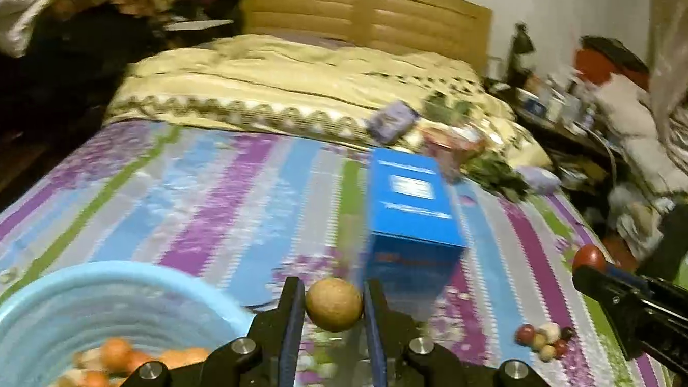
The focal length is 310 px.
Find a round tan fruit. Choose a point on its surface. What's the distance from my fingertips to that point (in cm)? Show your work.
Where the fingertips would meet: pixel (336, 289), depth ~ 13.1 cm
Round tan fruit: pixel (334, 305), depth ~ 11.2 cm
Ahead = object depth - fingertip depth = 11.2 - 13.1 = -1.9 cm
Right of the fingertips ~ -0.1 cm
Down from the fingertips ~ 0.1 cm
Straight-line distance = sqrt(ahead**2 + right**2 + down**2) = sqrt((-1.9)**2 + (-0.1)**2 + 0.1**2) = 1.9 cm
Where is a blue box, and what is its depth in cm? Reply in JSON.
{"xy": [409, 200], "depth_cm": 28.2}
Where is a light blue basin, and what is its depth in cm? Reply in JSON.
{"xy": [84, 291], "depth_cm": 25.0}
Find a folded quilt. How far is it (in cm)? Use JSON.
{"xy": [287, 82], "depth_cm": 93.8}
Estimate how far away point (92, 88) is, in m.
0.886
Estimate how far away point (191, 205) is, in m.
0.519
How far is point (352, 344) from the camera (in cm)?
25.3
